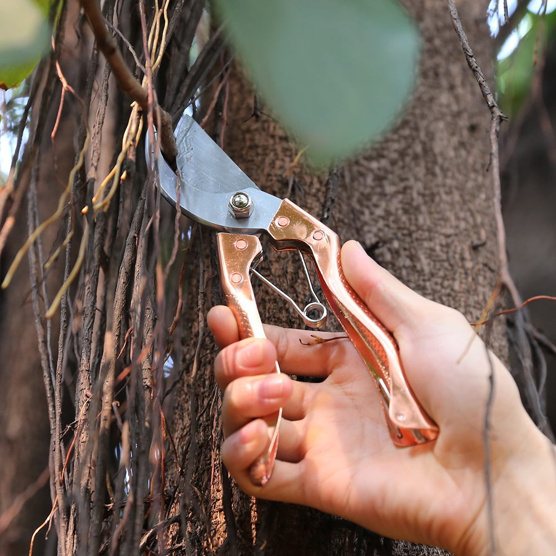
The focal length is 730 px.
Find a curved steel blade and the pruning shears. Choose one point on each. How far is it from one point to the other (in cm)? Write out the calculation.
Curved steel blade: pixel (212, 184), depth: about 38.6 cm
Pruning shears: pixel (286, 231), depth: about 37.1 cm
Offset in the image plane: about 4.7 cm
Depth offset = 38.6 - 37.1 = 1.5 cm
Straight-line distance = sqrt(offset in the image plane^2 + depth offset^2) = sqrt(4.7^2 + 1.5^2) = 4.9 cm
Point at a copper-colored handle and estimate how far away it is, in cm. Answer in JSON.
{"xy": [245, 318], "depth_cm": 34.6}
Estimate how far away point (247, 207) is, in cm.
37.2
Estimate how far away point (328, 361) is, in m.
0.386
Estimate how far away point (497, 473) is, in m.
0.322
